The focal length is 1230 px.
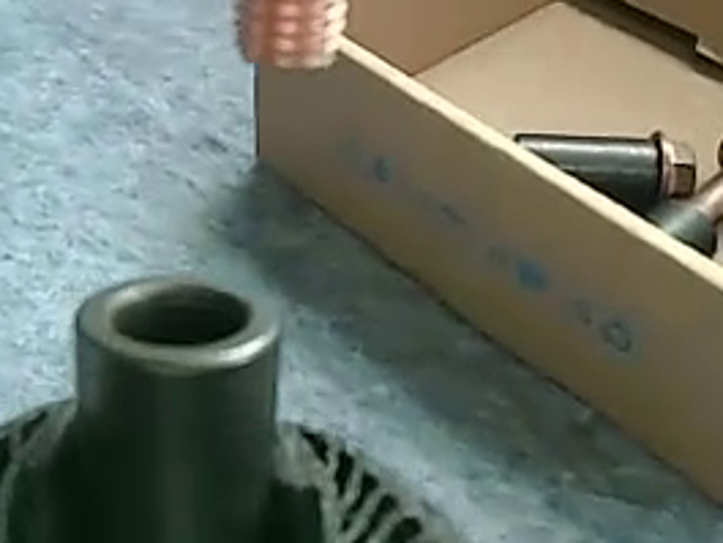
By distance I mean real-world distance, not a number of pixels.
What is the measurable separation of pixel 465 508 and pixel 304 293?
6.7cm

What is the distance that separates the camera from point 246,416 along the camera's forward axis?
0.352ft

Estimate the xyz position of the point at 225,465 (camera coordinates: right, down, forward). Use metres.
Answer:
(-0.012, 0.017, 0.108)

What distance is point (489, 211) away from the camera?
26.0 cm

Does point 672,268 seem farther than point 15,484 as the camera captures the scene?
Yes

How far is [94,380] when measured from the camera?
107 millimetres

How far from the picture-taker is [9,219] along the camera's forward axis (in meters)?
0.302

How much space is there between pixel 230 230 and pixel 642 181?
0.331ft

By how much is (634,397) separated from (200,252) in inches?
4.24

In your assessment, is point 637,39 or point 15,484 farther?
point 637,39

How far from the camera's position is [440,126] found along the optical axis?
0.852 feet

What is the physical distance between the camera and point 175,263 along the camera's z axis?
0.965ft

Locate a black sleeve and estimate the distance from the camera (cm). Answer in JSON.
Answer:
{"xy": [178, 478], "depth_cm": 10.7}

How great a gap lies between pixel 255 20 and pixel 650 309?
0.502 feet

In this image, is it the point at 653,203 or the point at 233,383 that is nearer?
the point at 233,383

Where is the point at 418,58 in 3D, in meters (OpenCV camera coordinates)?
(0.016, -0.061, 0.353)

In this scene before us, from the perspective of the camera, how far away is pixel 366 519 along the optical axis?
0.108 meters

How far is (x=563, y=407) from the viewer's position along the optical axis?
0.270 m
